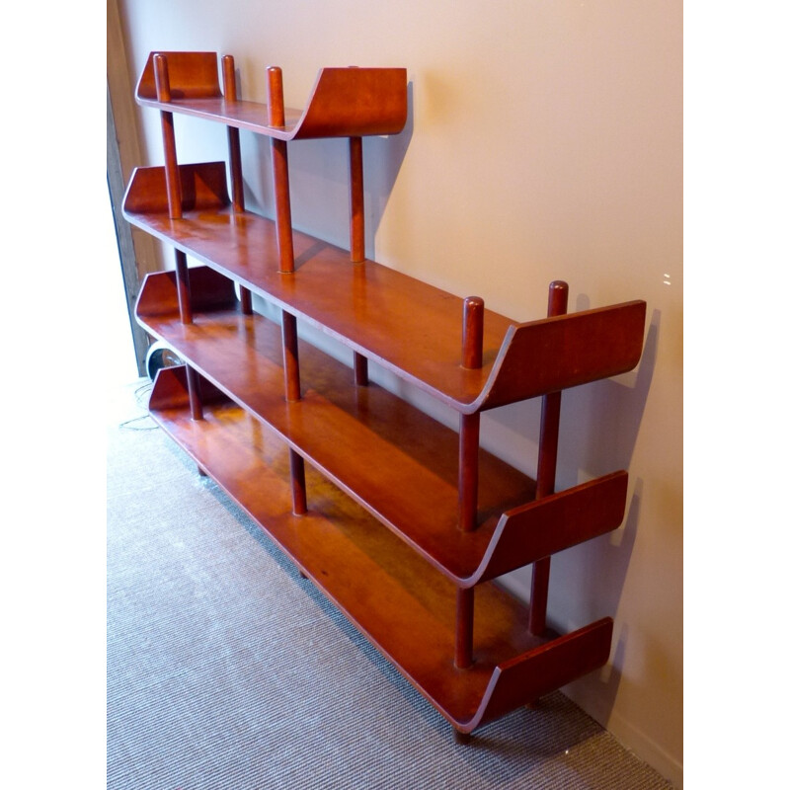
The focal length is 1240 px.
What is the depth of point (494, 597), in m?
2.729
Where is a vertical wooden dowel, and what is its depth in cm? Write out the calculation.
Pixel: (467, 477)
Edges: (464, 667), (473, 296)
Size in the image = sqrt((473 - 464)^2 + (667 - 296)^2) = 371 px
True size ≈ 70.5 cm
Depth = focal length * true size / size in the image = 1240 * 70.5 / 371 = 235.6 cm
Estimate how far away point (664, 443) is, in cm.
231.2
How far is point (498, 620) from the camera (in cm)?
265.4
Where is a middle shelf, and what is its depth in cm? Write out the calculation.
Pixel: (374, 440)
Edges: (141, 298), (564, 547)
Size in the image = sqrt((564 - 141)^2 + (547 - 298)^2) = 491 px
True size ≈ 107.9 cm
Depth = focal length * true size / size in the image = 1240 * 107.9 / 491 = 272.5 cm
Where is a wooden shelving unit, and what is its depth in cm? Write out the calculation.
Pixel: (347, 428)
Edges: (154, 57), (549, 689)
Size in the image = sqrt((549 - 154)^2 + (689 - 57)^2) = 745 px
True size ≈ 162.4 cm
Depth = focal length * true size / size in the image = 1240 * 162.4 / 745 = 270.3 cm
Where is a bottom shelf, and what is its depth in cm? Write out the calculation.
Pixel: (378, 573)
Edges: (153, 395), (540, 695)
Size in the image = sqrt((540 - 153)^2 + (695 - 395)^2) = 490 px
True size ≈ 109.5 cm
Depth = focal length * true size / size in the image = 1240 * 109.5 / 490 = 277.1 cm
